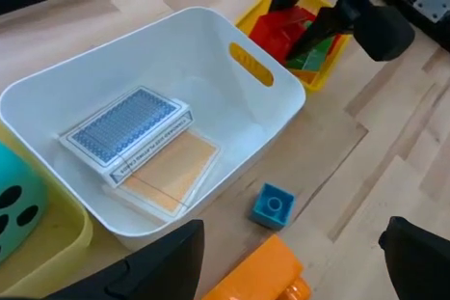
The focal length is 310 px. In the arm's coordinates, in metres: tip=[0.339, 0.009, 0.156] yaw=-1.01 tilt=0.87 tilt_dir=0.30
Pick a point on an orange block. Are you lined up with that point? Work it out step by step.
Orange block: at (243, 296)
Going straight down, the gripper lands at: (225, 287)
Gap right in the picture ≈ 0.013 m
Gap up in the picture ≈ -0.006 m
Picture right, in the arm's axes = (cos(yaw), sin(yaw)) = (cos(-1.01), sin(-1.01)) = (0.532, -0.847)
Picture up, in the arm's axes = (-sin(yaw), cos(yaw)) = (0.847, 0.532)
Move = gap right * picture right + gap up * picture up = 0.013 * (0.532, -0.847) + (-0.006) * (0.847, 0.532) = (0.002, -0.014) m
Target = tip + move = (0.339, 0.009) + (0.002, -0.014) = (0.341, -0.005) m
Length of the move = sqrt(0.002^2 + (-0.014)^2) = 0.014 m
Lined up (within 0.02 m)? 0.014 < 0.02, so yes
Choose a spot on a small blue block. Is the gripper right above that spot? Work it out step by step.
Small blue block: at (273, 204)
Going straight down, the gripper lands at: (225, 287)
Gap right in the picture ≈ 0.042 m
Gap up in the picture ≈ 0.076 m
Picture right, in the arm's axes = (cos(yaw), sin(yaw)) = (cos(-1.01), sin(-1.01)) = (0.532, -0.847)
Picture up, in the arm's axes = (-sin(yaw), cos(yaw)) = (0.847, 0.532)
Move = gap right * picture right + gap up * picture up = 0.042 * (0.532, -0.847) + 0.076 * (0.847, 0.532) = (0.087, 0.005) m
Target = tip + move = (0.339, 0.009) + (0.087, 0.005) = (0.426, 0.014) m
Length of the move = sqrt(0.087^2 + 0.005^2) = 0.087 m
Lined up (within 0.02 m)? 0.087 >= 0.02, so no
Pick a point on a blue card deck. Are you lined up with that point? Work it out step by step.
Blue card deck: at (128, 130)
Going straight down, the gripper lands at: (225, 287)
Gap right in the picture ≈ -0.088 m
Gap up in the picture ≈ 0.117 m
Picture right, in the arm's axes = (cos(yaw), sin(yaw)) = (cos(-1.01), sin(-1.01)) = (0.532, -0.847)
Picture up, in the arm's axes = (-sin(yaw), cos(yaw)) = (0.847, 0.532)
Move = gap right * picture right + gap up * picture up = -0.088 * (0.532, -0.847) + 0.117 * (0.847, 0.532) = (0.052, 0.137) m
Target = tip + move = (0.339, 0.009) + (0.052, 0.137) = (0.391, 0.146) m
Length of the move = sqrt(0.052^2 + 0.137^2) = 0.147 m
Lined up (within 0.02 m)? 0.147 >= 0.02, so no
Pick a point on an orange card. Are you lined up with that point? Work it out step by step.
Orange card: at (175, 176)
Going straight down, the gripper lands at: (225, 287)
Gap right in the picture ≈ -0.046 m
Gap up in the picture ≈ 0.090 m
Picture right, in the arm's axes = (cos(yaw), sin(yaw)) = (cos(-1.01), sin(-1.01)) = (0.532, -0.847)
Picture up, in the arm's axes = (-sin(yaw), cos(yaw)) = (0.847, 0.532)
Move = gap right * picture right + gap up * picture up = -0.046 * (0.532, -0.847) + 0.090 * (0.847, 0.532) = (0.052, 0.087) m
Target = tip + move = (0.339, 0.009) + (0.052, 0.087) = (0.391, 0.096) m
Length of the move = sqrt(0.052^2 + 0.087^2) = 0.101 m
Lined up (within 0.02 m)? 0.101 >= 0.02, so no
